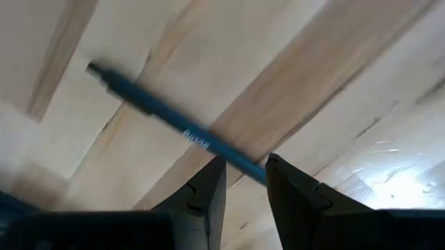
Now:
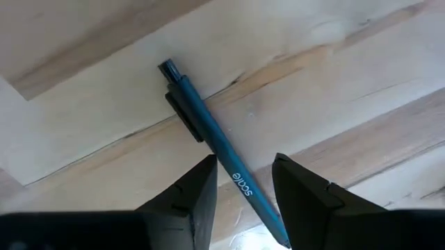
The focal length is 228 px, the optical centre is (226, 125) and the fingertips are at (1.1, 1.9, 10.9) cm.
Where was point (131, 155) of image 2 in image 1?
[115, 140]
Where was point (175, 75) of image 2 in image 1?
[104, 71]
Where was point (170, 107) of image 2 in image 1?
[117, 95]
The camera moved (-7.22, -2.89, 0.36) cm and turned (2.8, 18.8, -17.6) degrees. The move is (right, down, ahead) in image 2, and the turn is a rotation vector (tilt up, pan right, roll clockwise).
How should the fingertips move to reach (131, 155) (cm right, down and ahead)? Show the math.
In image 1: (115, 140)
Lens distortion: small
Without the rotation = (115, 140) rotated by (-2.8, -18.8, 17.6) degrees = (0, 100)
Parallax in x = 0 - 131 = -131 px
Pixels from centre = 0 - 226 = -226 px
Depth = (focal length * move right - pixels from centre * move ahead) / parallax = (228 * (-7.22) - (-226) * 0.36) / (-131) = (-1646.16 - (-81.36)) / (-131) = -1564.8 / (-131) = 11.9 cm
Right of the camera = (x - centre x) * depth / focal length = (131 - 226) * 11.9 / 228 = -5.0 cm
Down from the camera = (y - centre y) * depth / focal length = (155 - 125) * 11.9 / 228 = 1.6 cm
From the fingertips = (right, down, depth) - fingertips = (-5.0, 1.6, 11.9) - (1.1, 1.9, 10.9) = (-6.1, -0.3, 1.0) cm
Would the fingertips close on that exact spot? no
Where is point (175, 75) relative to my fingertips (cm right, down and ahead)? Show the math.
In image 1: (104, 71)
Lens distortion: small
Without the rotation = (104, 71) rotated by (-2.8, -18.8, 17.6) degrees = (16, 14)
Parallax in x = 16 - 175 = -159 px
Pixels from centre = 16 - 226 = -210 px
Depth = (focal length * move right - pixels from centre * move ahead) / parallax = (228 * (-7.22) - (-210) * 0.36) / (-159) = (-1646.16 - (-75.6)) / (-159) = -1570.56 / (-159) = 9.9 cm
Right of the camera = (x - centre x) * depth / focal length = (175 - 226) * 9.9 / 228 = -2.2 cm
Down from the camera = (y - centre y) * depth / focal length = (75 - 125) * 9.9 / 228 = -2.2 cm
From the fingertips = (right, down, depth) - fingertips = (-2.2, -2.2, 9.9) - (1.1, 1.9, 10.9) = (-3.3, -4.1, -1.0) cm
Would the fingertips close on that exact spot? no
